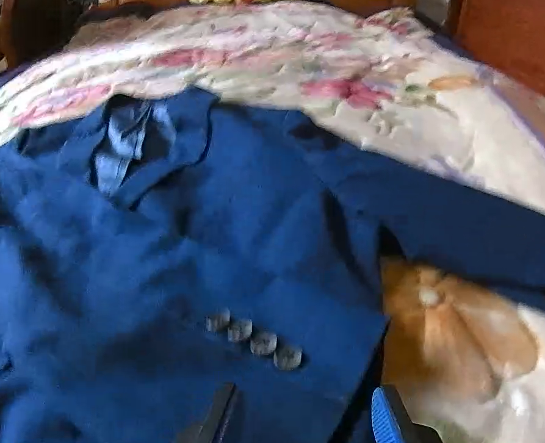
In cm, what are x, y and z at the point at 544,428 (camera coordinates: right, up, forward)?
(19.5, -14.0, 18.6)

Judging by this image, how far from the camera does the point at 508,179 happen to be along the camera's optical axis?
394 millimetres

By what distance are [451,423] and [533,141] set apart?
0.427 meters

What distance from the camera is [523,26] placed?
0.774 meters

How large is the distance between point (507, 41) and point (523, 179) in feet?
2.617

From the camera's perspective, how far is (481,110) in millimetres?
514

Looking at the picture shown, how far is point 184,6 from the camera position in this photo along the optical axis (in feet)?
4.545

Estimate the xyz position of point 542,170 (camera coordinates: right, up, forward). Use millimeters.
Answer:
(337, 82, 389)

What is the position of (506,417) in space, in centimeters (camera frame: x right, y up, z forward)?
(16.4, -13.1, 20.0)

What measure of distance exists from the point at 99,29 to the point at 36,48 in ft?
1.135

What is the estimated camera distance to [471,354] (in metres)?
0.236

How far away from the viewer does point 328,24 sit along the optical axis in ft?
3.814

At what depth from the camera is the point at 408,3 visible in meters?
1.407

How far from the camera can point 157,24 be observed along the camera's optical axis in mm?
1294

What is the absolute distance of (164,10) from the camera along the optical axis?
1.429 m
